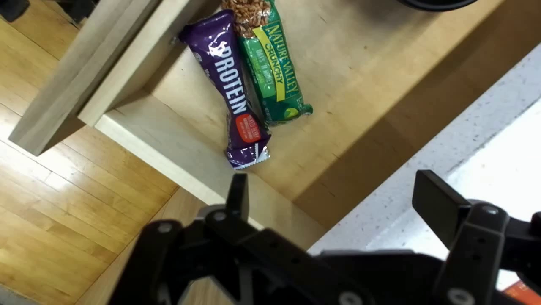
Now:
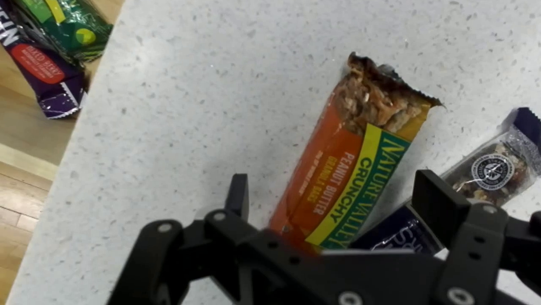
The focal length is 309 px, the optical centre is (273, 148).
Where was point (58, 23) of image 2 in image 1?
[277, 101]
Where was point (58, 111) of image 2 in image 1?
[240, 162]
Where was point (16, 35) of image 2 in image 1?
[245, 107]
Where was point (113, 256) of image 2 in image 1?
out of view
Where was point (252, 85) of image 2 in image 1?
hidden
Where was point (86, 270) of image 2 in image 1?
out of view
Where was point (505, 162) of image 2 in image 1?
out of view
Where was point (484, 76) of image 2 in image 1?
out of view
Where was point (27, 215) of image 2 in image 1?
[57, 173]
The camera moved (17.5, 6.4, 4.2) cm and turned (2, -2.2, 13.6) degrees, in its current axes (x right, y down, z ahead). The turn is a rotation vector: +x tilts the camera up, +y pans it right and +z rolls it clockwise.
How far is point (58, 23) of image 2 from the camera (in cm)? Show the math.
In image 1: (277, 101)
Lens distortion: small
Without the rotation = (277, 101) rotated by (-2, 2.2, -13.6) degrees = (279, 111)
Parallax in x = 279 - 58 = 221 px
Pixels from centre = 279 - 273 = 6 px
Depth = (focal length * move right - pixels from centre * move ahead) / parallax = (309 * 17.5 - 6 * 4.2) / 221 = (5407.5 - 25.2) / 221 = 5382.3 / 221 = 24.4 cm
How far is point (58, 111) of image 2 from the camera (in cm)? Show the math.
In image 1: (240, 162)
Lens distortion: small
Without the rotation = (240, 162) rotated by (-2, 2.2, -13.6) degrees = (257, 179)
Parallax in x = 257 - 58 = 199 px
Pixels from centre = 257 - 273 = -16 px
Depth = (focal length * move right - pixels from centre * move ahead) / parallax = (309 * 17.5 - (-16) * 4.2) / 199 = (5407.5 - (-67.2)) / 199 = 5474.7 / 199 = 27.5 cm
